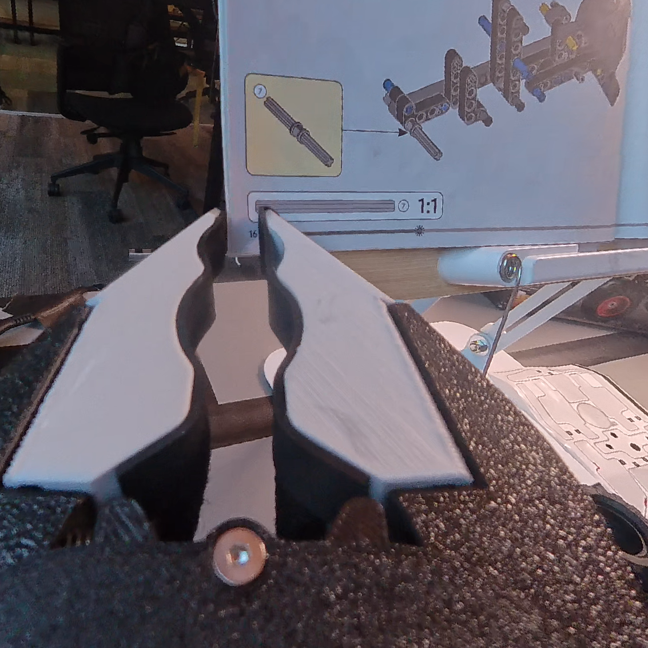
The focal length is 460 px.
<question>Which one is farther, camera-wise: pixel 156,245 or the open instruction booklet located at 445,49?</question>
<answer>pixel 156,245</answer>
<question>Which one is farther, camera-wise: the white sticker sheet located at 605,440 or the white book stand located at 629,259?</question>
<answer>the white sticker sheet</answer>
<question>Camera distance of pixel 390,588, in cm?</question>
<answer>5.6 centimeters</answer>
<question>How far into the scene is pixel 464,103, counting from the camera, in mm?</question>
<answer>173 millimeters</answer>
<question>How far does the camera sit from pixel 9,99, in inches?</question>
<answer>114.4 inches</answer>
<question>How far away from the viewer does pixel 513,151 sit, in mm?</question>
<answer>189 millimeters</answer>
